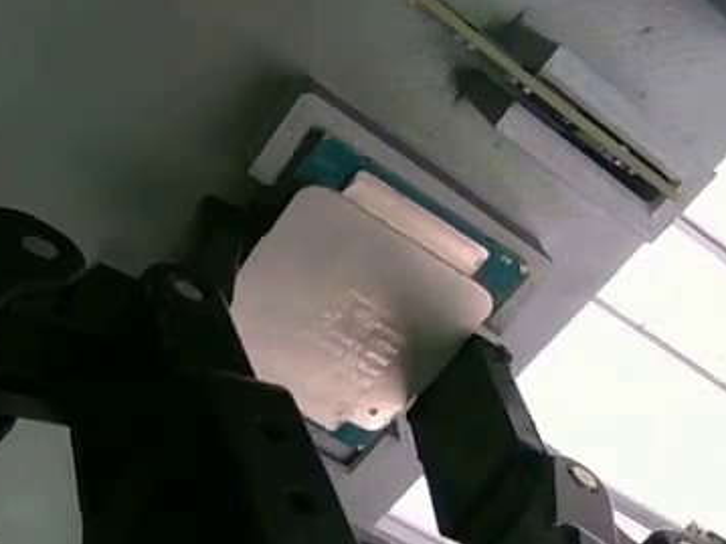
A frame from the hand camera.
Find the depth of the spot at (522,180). Around 0.157 meters
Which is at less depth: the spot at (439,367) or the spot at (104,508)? The spot at (104,508)
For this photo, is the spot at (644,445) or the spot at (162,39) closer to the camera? The spot at (162,39)
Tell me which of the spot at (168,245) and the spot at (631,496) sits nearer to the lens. The spot at (168,245)
